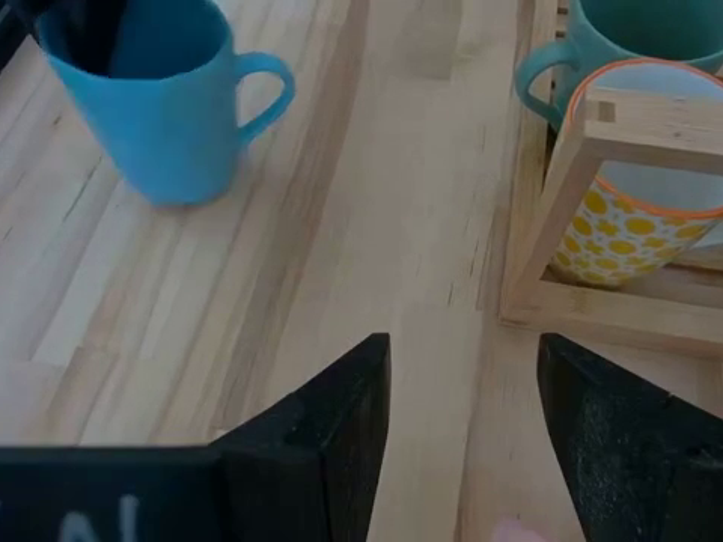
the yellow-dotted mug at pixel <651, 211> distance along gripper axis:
9.4 centimetres
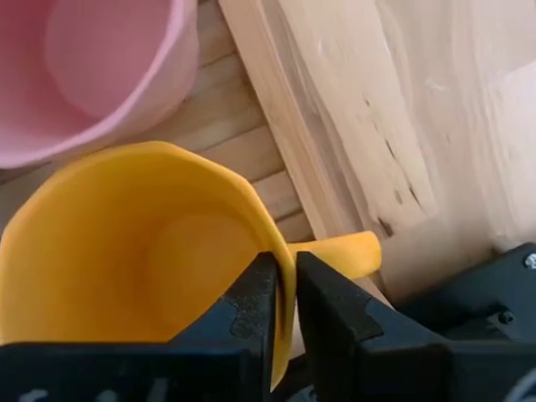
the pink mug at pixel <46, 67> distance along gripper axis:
8.5 centimetres
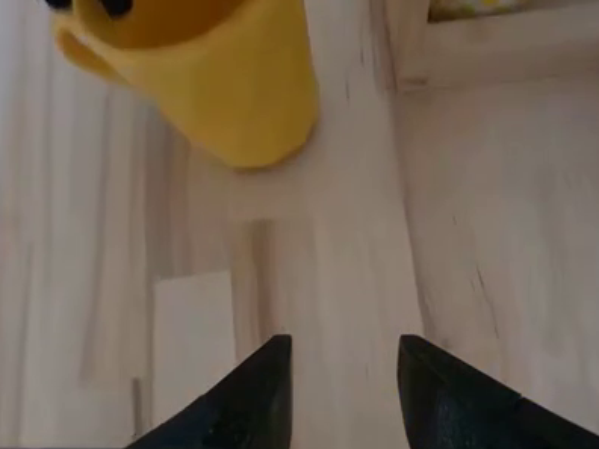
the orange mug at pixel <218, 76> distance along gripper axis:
10.4 centimetres
